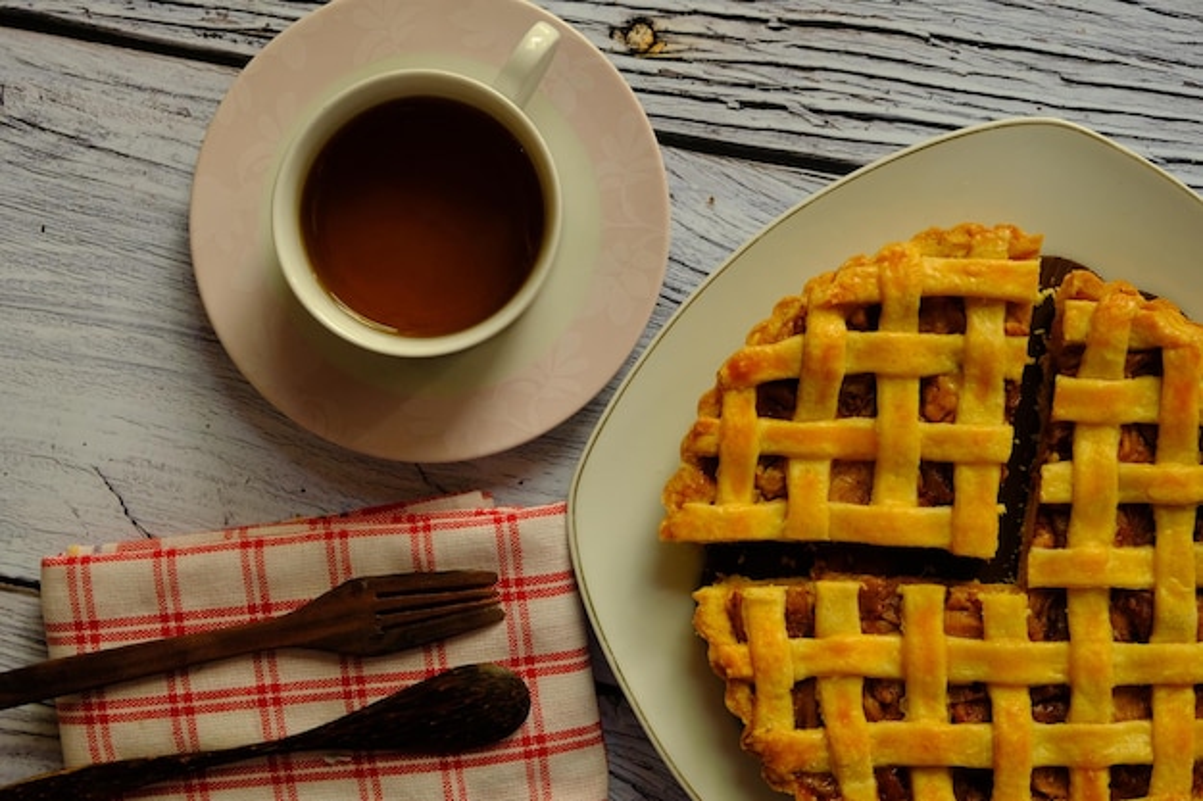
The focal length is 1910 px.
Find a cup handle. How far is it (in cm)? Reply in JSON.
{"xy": [527, 64], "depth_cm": 56.1}
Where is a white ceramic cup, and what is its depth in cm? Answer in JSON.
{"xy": [375, 97], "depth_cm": 57.2}
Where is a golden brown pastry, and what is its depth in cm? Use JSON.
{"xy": [869, 402], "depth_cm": 57.9}
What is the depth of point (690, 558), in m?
0.612
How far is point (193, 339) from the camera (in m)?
0.627
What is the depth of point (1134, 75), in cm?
63.3
